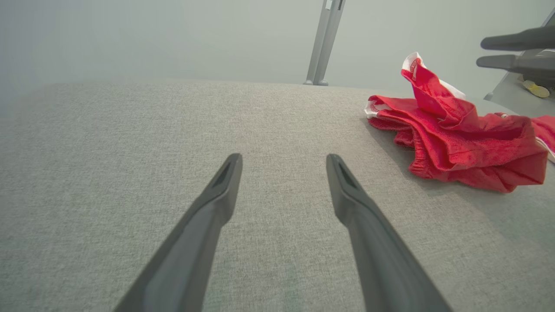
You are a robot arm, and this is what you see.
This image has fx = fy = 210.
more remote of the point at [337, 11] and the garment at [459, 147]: The point at [337, 11]
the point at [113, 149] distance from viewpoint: 20.5 centimetres
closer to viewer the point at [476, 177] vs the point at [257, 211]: The point at [257, 211]
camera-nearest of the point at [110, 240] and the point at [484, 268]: The point at [110, 240]
